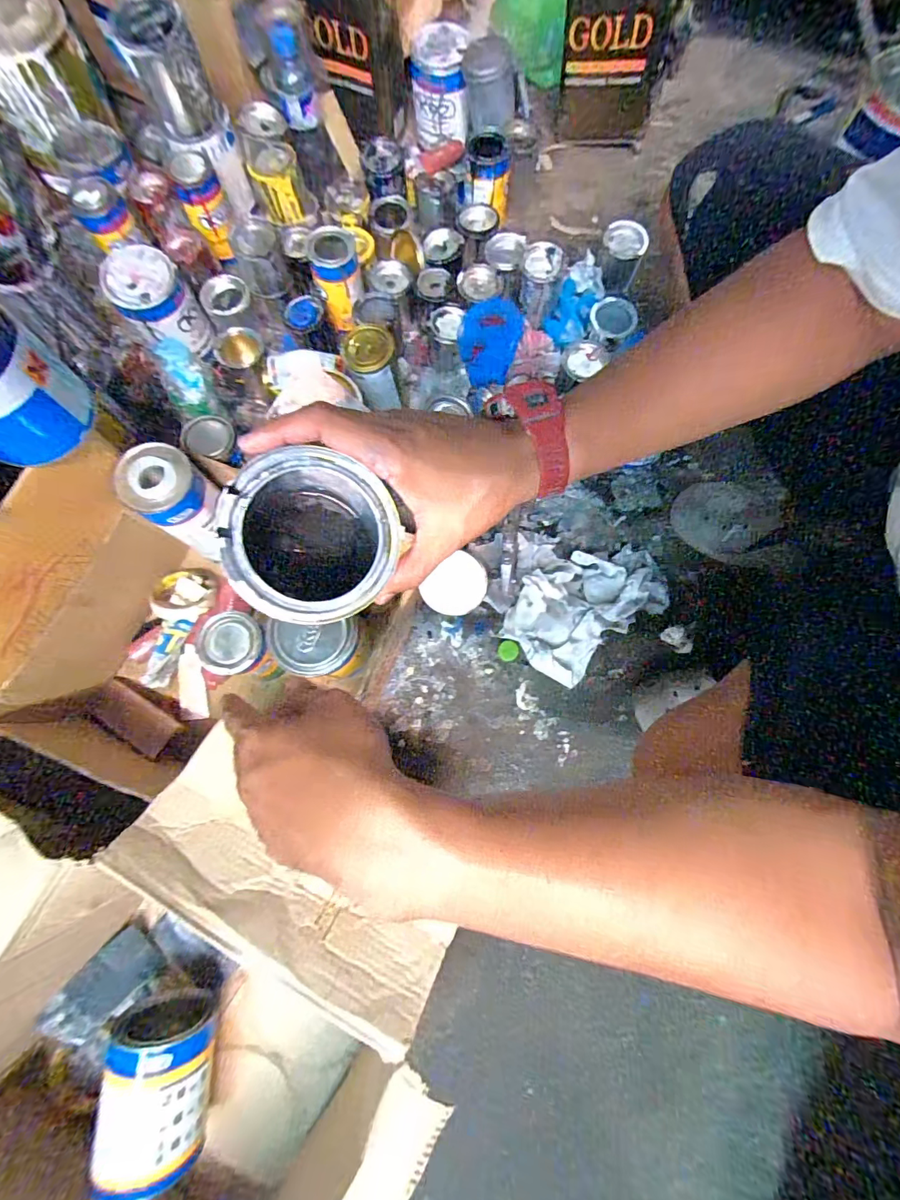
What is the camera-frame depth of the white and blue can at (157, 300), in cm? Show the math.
Opposite edges: (111, 250), (205, 354)
Actual size across the view ≈ 21.1 cm
Size in the image = √((205 − 111)² + (354 − 250)²) = 140 px
Focal length ≈ 470 px
Depth = focal length × actual size ÷ size in the image = 470 × 21.1 ÷ 140 = 70.8 cm
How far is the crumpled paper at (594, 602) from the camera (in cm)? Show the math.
Opposite edges: (506, 610), (665, 609)
Actual size across the view ≈ 22.6 cm
Size in the image = √((665 − 506)² + (610 − 609)²) = 159 px
Depth = focal length × actual size ÷ size in the image = 470 × 22.6 ÷ 159 = 66.8 cm
